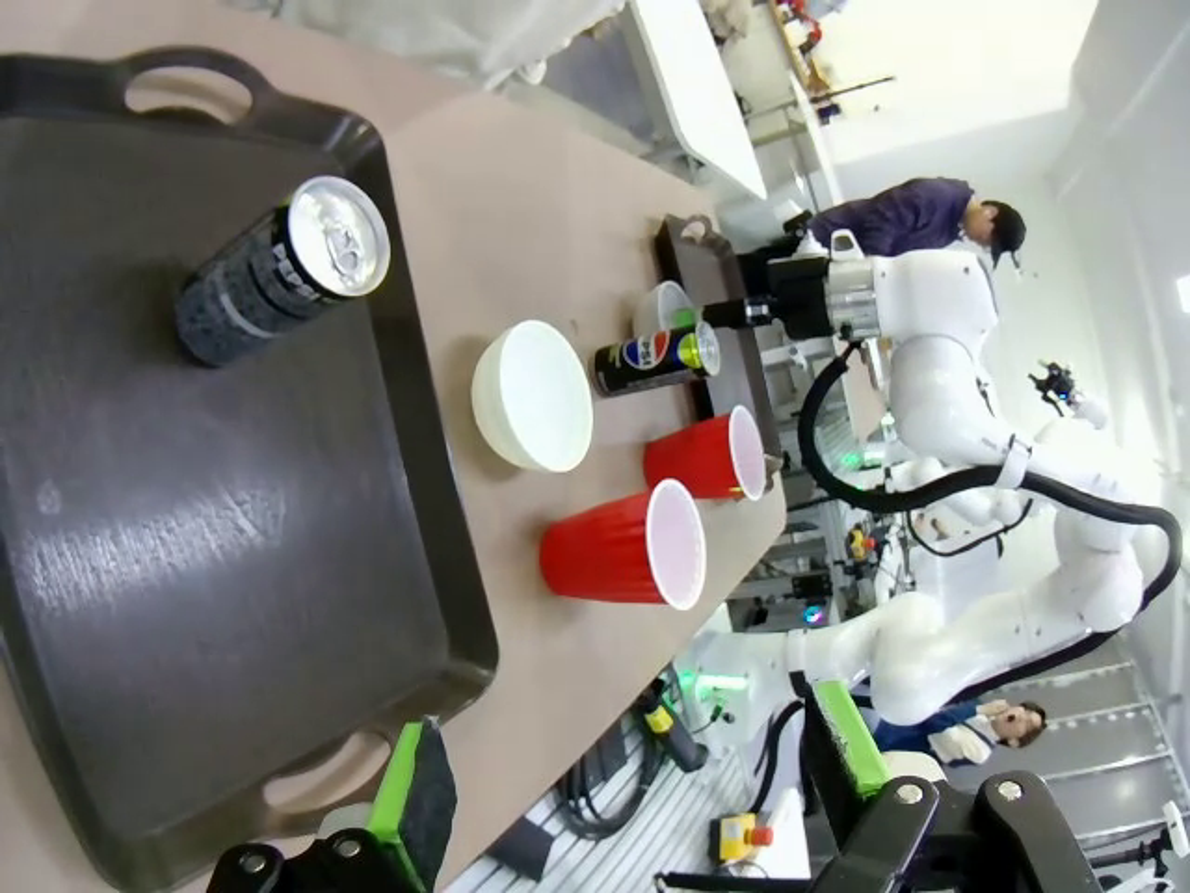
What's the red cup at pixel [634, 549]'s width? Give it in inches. Roughly 2.9 inches
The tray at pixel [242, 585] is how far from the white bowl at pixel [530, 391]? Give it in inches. Roughly 9.6 inches
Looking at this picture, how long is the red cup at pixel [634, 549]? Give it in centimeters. Roughly 12.9 centimeters
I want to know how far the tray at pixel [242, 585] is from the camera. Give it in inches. Roughly 11.8 inches
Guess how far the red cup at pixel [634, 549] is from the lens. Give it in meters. Roughly 0.456 meters
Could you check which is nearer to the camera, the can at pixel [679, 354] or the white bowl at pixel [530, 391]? The white bowl
